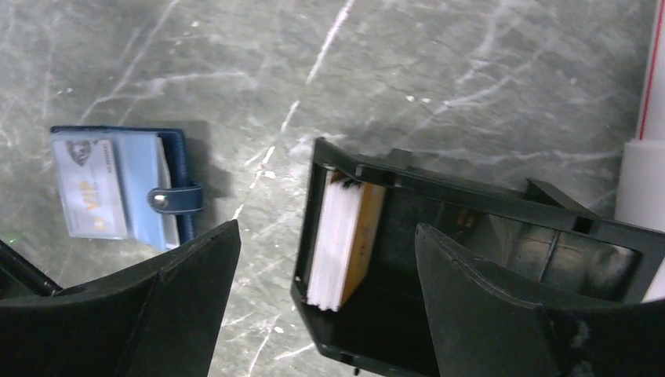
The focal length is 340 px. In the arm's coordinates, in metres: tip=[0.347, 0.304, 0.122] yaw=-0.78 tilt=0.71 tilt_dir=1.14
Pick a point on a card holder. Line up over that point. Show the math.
Card holder: pixel (160, 192)
Where the gripper would land: (355, 200)
Offset right in the image ≈ -0.153 m
Offset up in the image ≈ -0.008 m (measured parallel to the ground, though from here the point appears above the landing spot)
Image right, in the arm's axes = (cos(yaw), sin(yaw)) = (cos(-0.78), sin(-0.78)) = (0.711, -0.703)
Image up, in the arm's axes = (-sin(yaw), cos(yaw)) = (0.703, 0.711)
Move = offset right * image right + offset up * image up = -0.153 * (0.711, -0.703) + (-0.008) * (0.703, 0.711) = (-0.114, 0.102) m
New position = tip + move = (0.347, 0.304) + (-0.114, 0.102) = (0.233, 0.406) m
Length of the move = sqrt((-0.114)^2 + 0.102^2) = 0.153 m
Lined up before moving (within 0.02 m)? 0.153 >= 0.02, so no
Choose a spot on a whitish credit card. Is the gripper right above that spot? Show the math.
Whitish credit card: pixel (91, 195)
Where the gripper would land: (355, 200)
Offset right in the image ≈ -0.246 m
Offset up in the image ≈ -0.021 m
Image right, in the arm's axes = (cos(yaw), sin(yaw)) = (cos(-0.78), sin(-0.78)) = (0.711, -0.703)
Image up, in the arm's axes = (-sin(yaw), cos(yaw)) = (0.703, 0.711)
Move = offset right * image right + offset up * image up = -0.246 * (0.711, -0.703) + (-0.021) * (0.703, 0.711) = (-0.190, 0.158) m
New position = tip + move = (0.347, 0.304) + (-0.190, 0.158) = (0.157, 0.462) m
Length of the move = sqrt((-0.190)^2 + 0.158^2) = 0.247 m
Lined up (within 0.02 m)? 0.247 >= 0.02, so no
